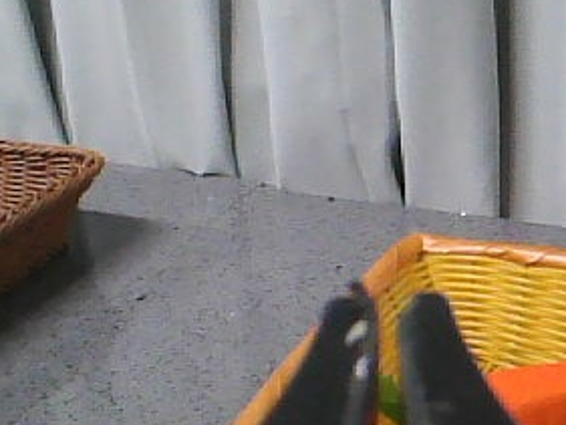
Operator: What's the depth to the point at column 518, row 260?
Robot: approximately 0.553 m
Operator: what depth is the point at column 560, row 144 at
Robot: approximately 0.705 m
Operator: The point at column 23, row 214 is it farther from camera than the point at column 250, row 57?
Robot: no
Operator: I'd like the distance from the camera to the point at column 276, row 188.
Robot: approximately 0.832 m
